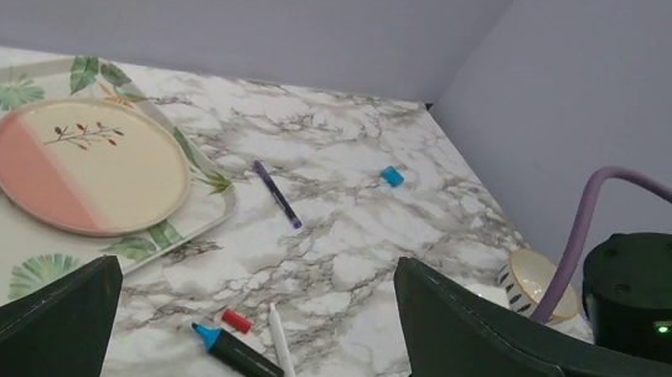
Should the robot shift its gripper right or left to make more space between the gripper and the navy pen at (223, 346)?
right
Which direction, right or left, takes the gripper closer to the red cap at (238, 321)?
left
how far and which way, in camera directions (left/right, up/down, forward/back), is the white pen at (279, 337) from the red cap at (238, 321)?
0.041 metres right; 0.018 metres down; 0.005 metres forward
